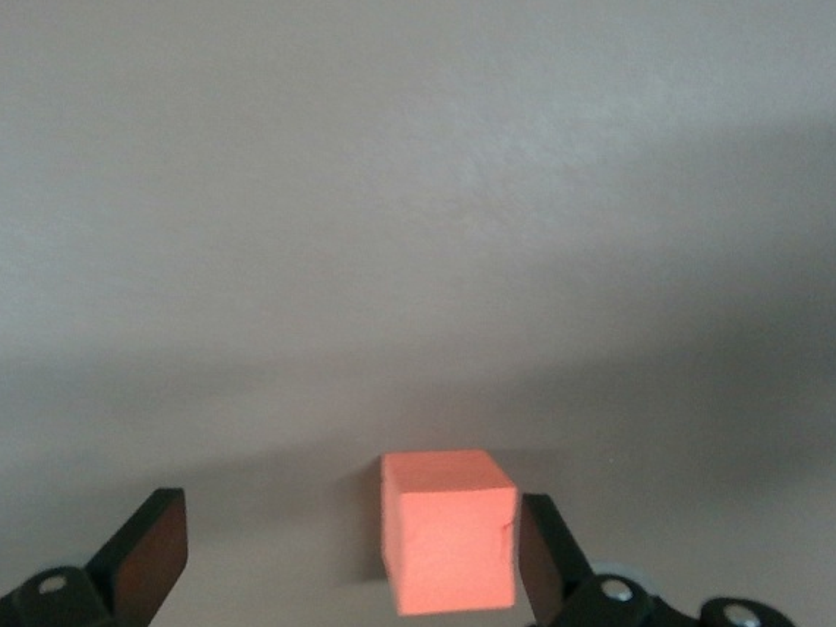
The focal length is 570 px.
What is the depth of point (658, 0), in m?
0.321
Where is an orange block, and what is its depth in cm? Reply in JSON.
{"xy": [448, 532], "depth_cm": 26.8}
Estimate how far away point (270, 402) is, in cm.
31.4
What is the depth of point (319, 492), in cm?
32.2
